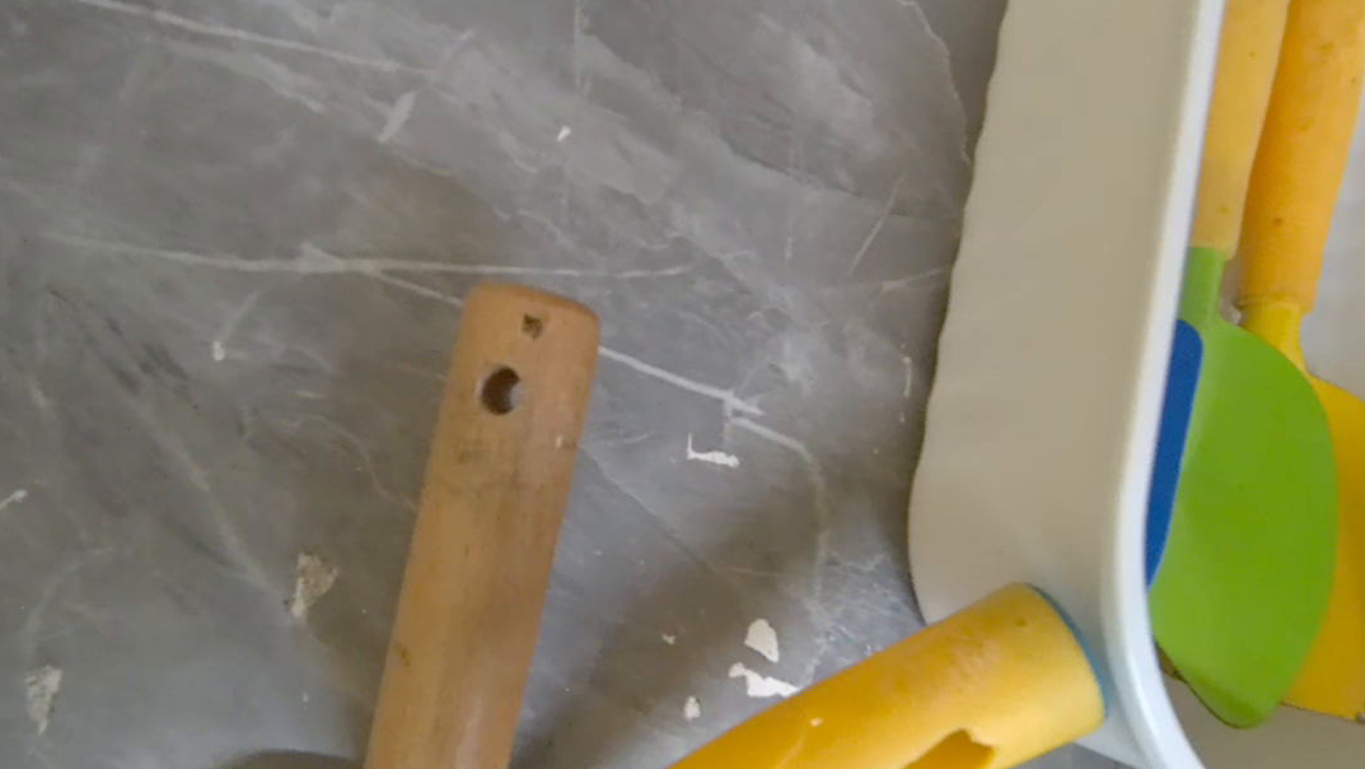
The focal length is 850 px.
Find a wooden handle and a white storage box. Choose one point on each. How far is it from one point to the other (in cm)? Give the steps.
Wooden handle: pixel (482, 555), depth ≈ 12.9 cm
White storage box: pixel (1057, 265), depth ≈ 16.8 cm
Gap in the image plane ≈ 12.0 cm
Depth gap = 16.8 - 12.9 = 3.9 cm
Distance = √(gap in the image plane² + depth gap²) = √(12.0² + 3.9²) = 12.6 cm
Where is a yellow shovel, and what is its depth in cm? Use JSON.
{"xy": [809, 751], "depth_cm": 14.0}
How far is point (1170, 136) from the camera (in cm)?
14.5
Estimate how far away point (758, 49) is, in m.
0.193
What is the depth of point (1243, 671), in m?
0.192
